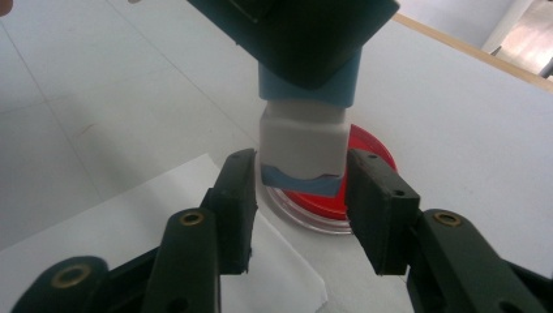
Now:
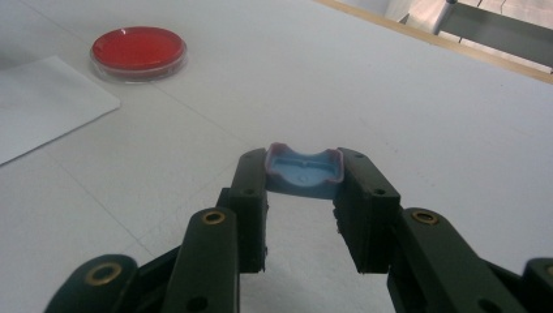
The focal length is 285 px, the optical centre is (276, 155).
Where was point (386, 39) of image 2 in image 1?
out of view
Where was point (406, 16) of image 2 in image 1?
[497, 49]
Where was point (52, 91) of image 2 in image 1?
hidden
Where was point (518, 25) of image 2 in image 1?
out of view
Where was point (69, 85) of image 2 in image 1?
hidden
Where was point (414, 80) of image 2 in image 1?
out of view
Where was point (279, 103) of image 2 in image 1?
out of view
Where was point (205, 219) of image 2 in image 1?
on the gripper
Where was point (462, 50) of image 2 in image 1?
out of view
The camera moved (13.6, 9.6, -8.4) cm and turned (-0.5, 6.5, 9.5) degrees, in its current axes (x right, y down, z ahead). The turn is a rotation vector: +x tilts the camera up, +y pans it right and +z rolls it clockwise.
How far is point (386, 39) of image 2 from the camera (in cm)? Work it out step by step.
Match in image 1: out of view, so can't triangulate
Depth ≈ 35.2 cm
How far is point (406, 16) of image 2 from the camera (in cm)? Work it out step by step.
Match in image 1: (497, 49)
Lens distortion: small
Without the rotation = (497, 49) rotated by (0.5, -6.5, -9.5) degrees = (431, 24)
Disparity in x = 431 - 406 = 25 px
Pixels from centre = 431 - 276 = 155 px
Depth = (focal length · move right - pixels from centre · move ahead) / disparity = (285 · 13.6 - 155 · (-8.4)) / 25 = (3876 - (-1302)) / 25 = 5178 / 25 = 207.1 cm
